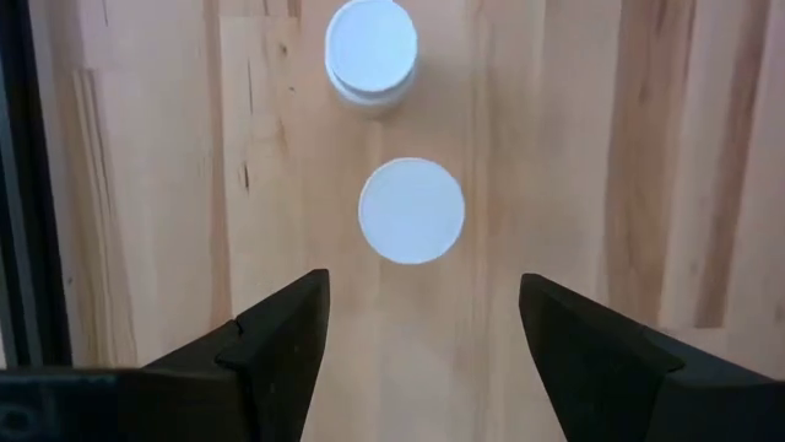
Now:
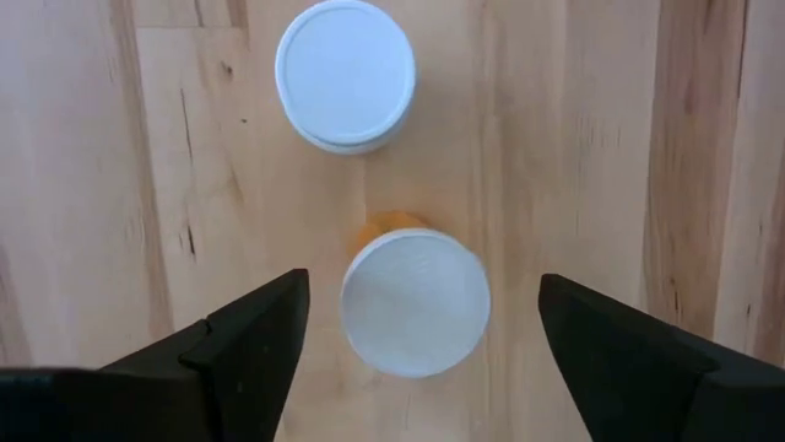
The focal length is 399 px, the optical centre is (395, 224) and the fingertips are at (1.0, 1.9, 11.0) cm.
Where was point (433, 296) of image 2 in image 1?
[424, 205]
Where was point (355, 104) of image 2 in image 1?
[376, 65]
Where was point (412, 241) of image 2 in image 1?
[410, 165]
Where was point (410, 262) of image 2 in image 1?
[408, 179]
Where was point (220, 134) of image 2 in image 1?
[274, 96]
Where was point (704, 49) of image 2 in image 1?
[656, 49]
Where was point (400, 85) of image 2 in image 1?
[407, 51]
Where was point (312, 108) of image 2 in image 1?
[348, 63]
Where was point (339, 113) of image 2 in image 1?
[365, 71]
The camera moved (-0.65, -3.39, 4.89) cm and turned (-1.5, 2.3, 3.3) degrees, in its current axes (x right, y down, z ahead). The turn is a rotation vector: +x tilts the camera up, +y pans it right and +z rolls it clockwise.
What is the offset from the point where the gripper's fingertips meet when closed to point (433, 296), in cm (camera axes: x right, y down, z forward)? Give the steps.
Match in image 1: (424, 205)
Lens distortion: small
With the camera's turn undone = (424, 205) rotated by (1.5, -2.3, -3.3) degrees = (407, 193)
Disparity in y = 193 - 296 = -103 px
Pixels from centre = 193 - 224 = -31 px
Depth = (focal length · move down - pixels from centre · move ahead) / disparity = (399 · (-3.39) - (-31) · 4.89) / (-103) = (-1352.61 - (-151.59)) / (-103) = -1201.02 / (-103) = 11.7 cm
Right of the camera = (x - centre x) · depth / focal length = (433 - 395) · 11.7 / 399 = 1.1 cm
Down from the camera = (y - centre y) · depth / focal length = (296 - 224) · 11.7 / 399 = 2.1 cm
From the fingertips = (right, down, depth) - fingertips = (1.1, 2.1, 11.7) - (1.0, 1.9, 11.0) = (0.1, 0.2, 0.7) cm
Between the fingers? maybe
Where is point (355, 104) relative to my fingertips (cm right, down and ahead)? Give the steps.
Match in image 1: (376, 65)
Lens distortion: small
With the camera's turn undone = (376, 65) rotated by (1.5, -2.3, -3.3) degrees = (350, 54)
Disparity in y = 54 - 104 = -50 px
Pixels from centre = 54 - 224 = -170 px
Depth = (focal length · move down - pixels from centre · move ahead) / disparity = (399 · (-3.39) - (-170) · 4.89) / (-50) = (-1352.61 - (-831.3)) / (-50) = -521.31 / (-50) = 10.4 cm
Right of the camera = (x - centre x) · depth / focal length = (355 - 395) · 10.4 / 399 = -1.0 cm
Down from the camera = (y - centre y) · depth / focal length = (104 - 224) · 10.4 / 399 = -3.1 cm
From the fingertips = (right, down, depth) - fingertips = (-1.0, -3.1, 10.4) - (1.0, 1.9, 11.0) = (-2.0, -5.0, -0.6) cm
Between the fingers? no
